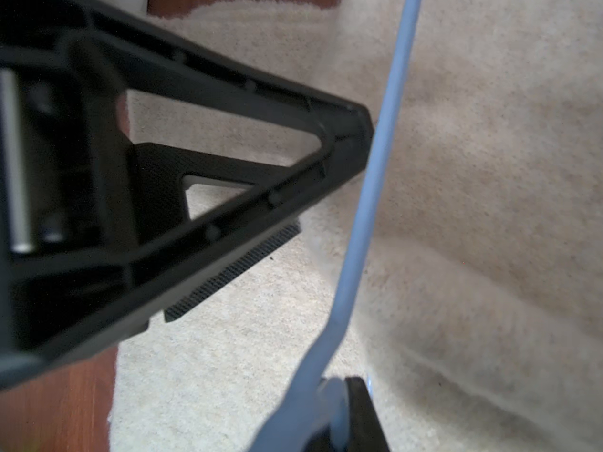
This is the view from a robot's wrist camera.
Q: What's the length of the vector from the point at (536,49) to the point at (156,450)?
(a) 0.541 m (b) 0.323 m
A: b
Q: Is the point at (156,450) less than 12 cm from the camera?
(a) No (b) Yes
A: a
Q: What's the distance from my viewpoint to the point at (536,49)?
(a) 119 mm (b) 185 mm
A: a
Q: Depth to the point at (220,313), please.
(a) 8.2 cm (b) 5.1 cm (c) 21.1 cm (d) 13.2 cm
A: c
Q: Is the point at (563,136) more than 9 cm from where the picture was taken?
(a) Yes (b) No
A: a
